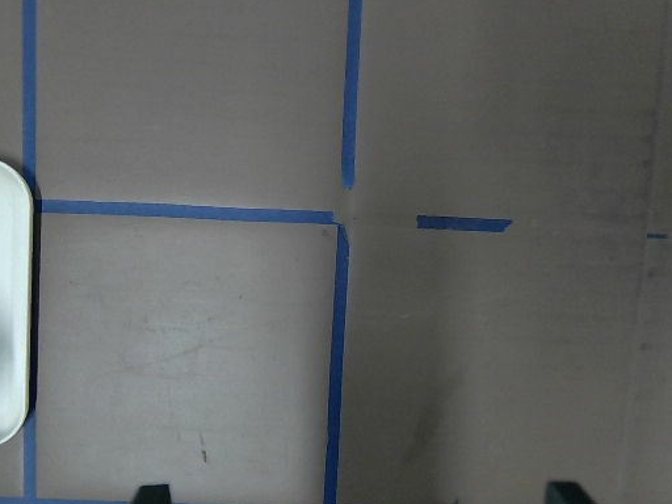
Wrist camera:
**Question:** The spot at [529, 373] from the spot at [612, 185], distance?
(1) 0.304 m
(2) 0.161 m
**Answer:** (2) 0.161 m

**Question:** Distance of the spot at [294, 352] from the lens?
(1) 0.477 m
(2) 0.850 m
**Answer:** (1) 0.477 m

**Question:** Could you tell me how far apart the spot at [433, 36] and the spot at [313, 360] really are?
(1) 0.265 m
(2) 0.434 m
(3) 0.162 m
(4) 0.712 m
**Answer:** (1) 0.265 m

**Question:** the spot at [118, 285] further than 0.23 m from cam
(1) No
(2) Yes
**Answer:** (2) Yes

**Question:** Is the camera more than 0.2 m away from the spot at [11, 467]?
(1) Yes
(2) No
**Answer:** (1) Yes

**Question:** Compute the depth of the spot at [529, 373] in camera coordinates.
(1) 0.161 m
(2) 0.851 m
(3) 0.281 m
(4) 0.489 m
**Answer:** (4) 0.489 m

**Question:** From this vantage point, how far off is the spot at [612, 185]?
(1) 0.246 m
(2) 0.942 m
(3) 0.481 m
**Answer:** (3) 0.481 m

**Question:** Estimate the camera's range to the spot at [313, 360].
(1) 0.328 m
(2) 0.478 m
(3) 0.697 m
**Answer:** (2) 0.478 m

